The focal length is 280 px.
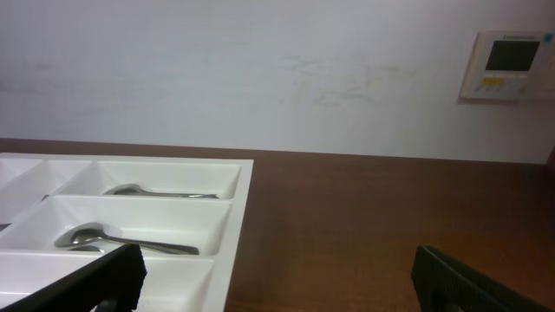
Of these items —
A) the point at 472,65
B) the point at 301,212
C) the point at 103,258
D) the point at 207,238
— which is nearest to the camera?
the point at 103,258

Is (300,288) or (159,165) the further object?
(159,165)

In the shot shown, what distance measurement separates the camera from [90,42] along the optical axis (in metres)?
0.565

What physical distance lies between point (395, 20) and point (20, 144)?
2.757ft

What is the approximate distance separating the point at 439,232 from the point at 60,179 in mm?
606

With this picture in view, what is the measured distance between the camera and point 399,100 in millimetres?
574

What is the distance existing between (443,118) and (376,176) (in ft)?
0.646

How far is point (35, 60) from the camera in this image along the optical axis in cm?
58.6

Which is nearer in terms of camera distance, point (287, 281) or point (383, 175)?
point (287, 281)

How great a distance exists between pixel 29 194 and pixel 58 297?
1.630ft

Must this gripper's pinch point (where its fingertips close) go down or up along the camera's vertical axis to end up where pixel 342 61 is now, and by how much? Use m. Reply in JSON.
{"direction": "up", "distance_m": 0.218}

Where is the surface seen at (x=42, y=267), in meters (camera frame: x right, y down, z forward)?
(-0.235, 0.114, 0.282)

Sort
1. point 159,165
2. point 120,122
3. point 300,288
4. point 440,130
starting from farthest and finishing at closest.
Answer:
point 120,122 > point 440,130 > point 159,165 > point 300,288

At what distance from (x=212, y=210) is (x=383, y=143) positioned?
0.416m

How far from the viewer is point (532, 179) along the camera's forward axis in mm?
553

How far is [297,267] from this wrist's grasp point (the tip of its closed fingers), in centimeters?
26.0

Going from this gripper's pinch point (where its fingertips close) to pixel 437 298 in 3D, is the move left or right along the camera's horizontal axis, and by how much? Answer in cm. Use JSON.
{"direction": "right", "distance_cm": 4.7}

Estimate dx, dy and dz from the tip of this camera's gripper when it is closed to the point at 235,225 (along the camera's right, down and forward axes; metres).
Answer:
(-0.046, 0.048, 0.232)

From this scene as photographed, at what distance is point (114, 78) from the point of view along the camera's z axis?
1.947 feet

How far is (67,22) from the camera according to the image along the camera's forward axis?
551 mm

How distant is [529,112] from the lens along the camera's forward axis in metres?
0.565

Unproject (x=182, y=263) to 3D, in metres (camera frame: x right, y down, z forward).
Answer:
(-0.092, 0.109, 0.279)

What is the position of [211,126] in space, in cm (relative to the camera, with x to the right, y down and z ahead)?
(-14.2, -6.2, 62.9)

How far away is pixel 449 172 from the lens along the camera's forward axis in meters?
0.574

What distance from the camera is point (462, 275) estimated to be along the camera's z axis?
2.77 inches

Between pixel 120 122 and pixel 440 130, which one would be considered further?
pixel 120 122

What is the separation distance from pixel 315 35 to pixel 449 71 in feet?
0.888
